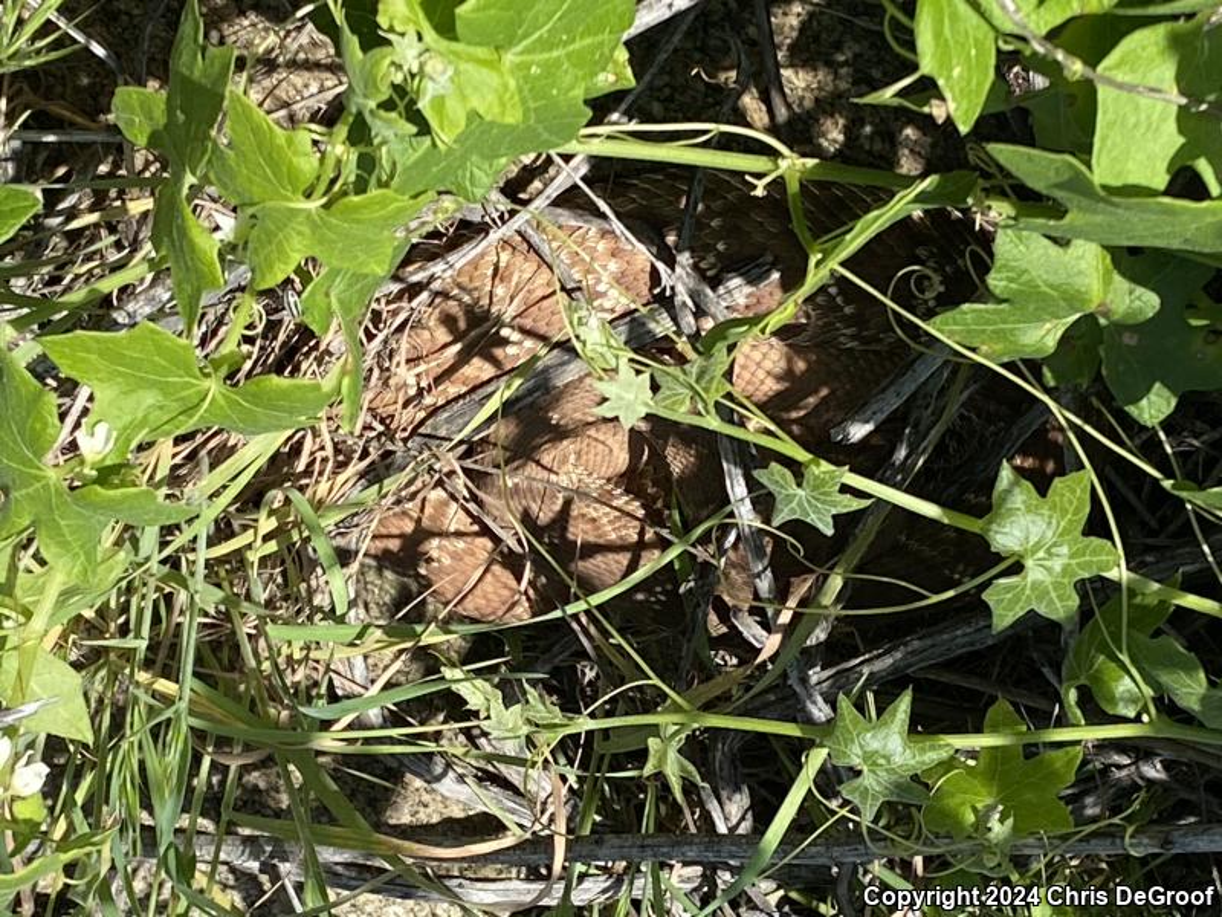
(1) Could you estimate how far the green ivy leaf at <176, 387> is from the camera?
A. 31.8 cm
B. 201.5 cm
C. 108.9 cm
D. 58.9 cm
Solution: D
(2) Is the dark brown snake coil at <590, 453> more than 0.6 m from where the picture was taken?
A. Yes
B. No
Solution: A
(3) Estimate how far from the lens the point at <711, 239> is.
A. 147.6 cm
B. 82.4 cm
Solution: B
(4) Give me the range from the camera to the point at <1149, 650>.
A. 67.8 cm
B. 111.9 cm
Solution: A
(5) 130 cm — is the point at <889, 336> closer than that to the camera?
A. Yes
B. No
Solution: A
